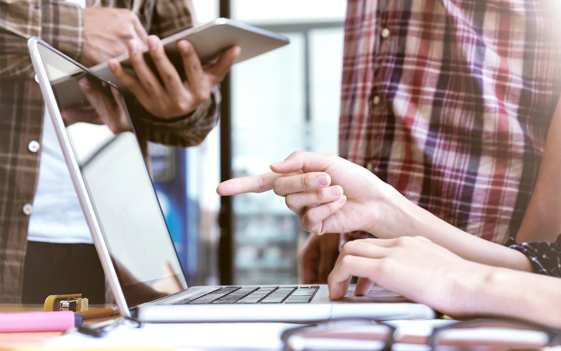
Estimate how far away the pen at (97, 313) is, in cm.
51.9
